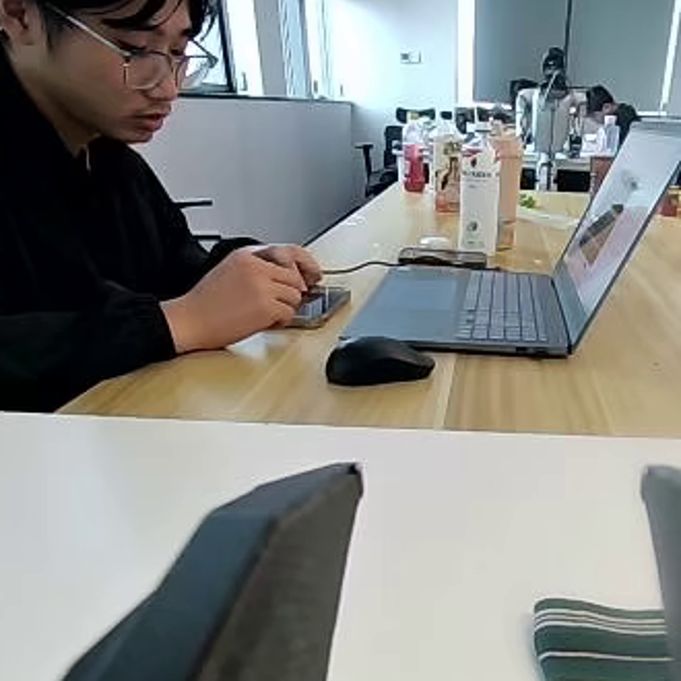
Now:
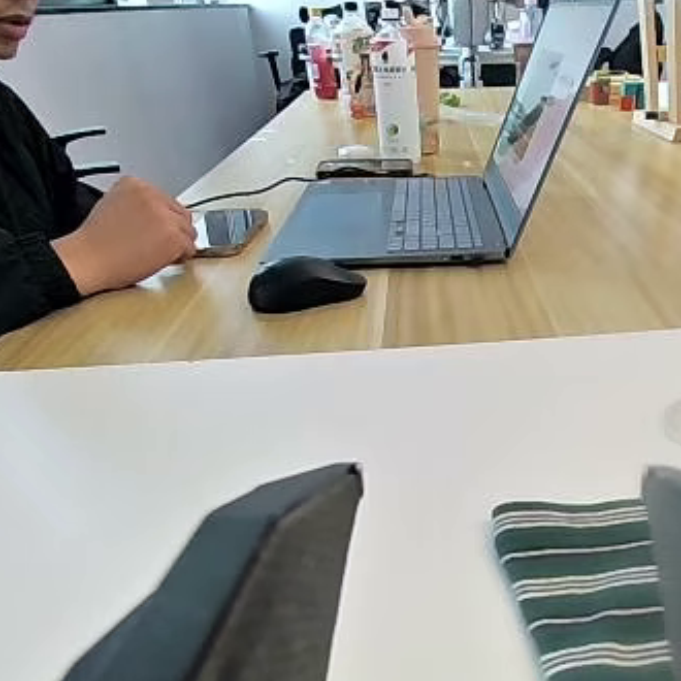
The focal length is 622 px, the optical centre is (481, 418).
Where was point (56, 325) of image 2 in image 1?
[151, 376]
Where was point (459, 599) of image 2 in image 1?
out of view
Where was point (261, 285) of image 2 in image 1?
[338, 359]
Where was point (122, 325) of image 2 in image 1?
[209, 382]
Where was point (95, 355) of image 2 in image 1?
[180, 409]
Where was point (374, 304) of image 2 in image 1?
[440, 386]
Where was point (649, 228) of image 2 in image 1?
out of view
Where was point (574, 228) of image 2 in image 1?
[635, 331]
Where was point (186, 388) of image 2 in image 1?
[260, 450]
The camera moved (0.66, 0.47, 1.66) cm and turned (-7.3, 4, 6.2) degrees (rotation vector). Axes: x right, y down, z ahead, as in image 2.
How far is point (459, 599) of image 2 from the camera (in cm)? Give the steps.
Match in image 1: out of view, so can't triangulate
Depth ≈ 24.7 cm
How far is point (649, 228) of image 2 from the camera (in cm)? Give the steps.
Match in image 1: out of view, so can't triangulate
Depth ≈ 65.2 cm
